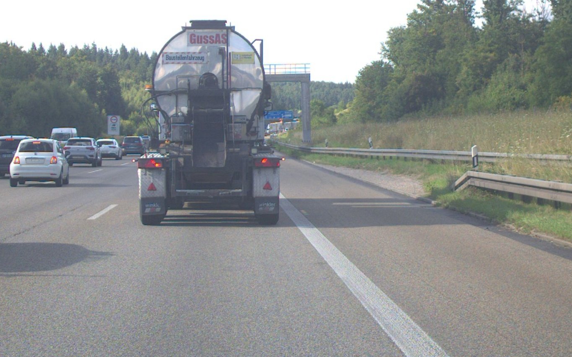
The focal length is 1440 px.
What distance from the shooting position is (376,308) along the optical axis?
1295cm

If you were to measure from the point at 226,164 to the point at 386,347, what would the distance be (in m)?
13.8

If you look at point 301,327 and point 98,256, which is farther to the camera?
point 98,256

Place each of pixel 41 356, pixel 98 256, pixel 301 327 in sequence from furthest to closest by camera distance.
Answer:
pixel 98 256, pixel 301 327, pixel 41 356

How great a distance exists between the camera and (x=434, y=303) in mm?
13331

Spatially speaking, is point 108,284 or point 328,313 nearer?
point 328,313

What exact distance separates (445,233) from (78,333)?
12.4 metres

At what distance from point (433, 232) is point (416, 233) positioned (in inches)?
10.9

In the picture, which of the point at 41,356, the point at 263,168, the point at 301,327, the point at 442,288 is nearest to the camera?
the point at 41,356

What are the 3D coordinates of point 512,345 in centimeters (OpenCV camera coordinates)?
(167, 123, 1066)

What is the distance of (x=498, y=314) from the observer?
41.1ft

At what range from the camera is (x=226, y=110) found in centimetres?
2472

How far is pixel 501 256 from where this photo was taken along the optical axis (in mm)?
18466

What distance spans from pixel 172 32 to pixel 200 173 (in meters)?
2.50

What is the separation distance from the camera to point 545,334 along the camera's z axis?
11.2m

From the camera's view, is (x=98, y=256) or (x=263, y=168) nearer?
(x=98, y=256)

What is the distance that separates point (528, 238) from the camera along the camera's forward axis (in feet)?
71.8

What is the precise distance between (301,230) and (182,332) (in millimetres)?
12204

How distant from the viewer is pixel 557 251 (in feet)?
62.9

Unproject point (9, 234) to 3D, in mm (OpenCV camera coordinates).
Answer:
(-4345, 876, 22508)

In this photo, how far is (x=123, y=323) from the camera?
1171 centimetres

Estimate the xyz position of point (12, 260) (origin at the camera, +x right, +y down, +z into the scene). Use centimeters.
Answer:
(-337, 101, 1765)

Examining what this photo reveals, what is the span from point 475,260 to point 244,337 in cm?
749
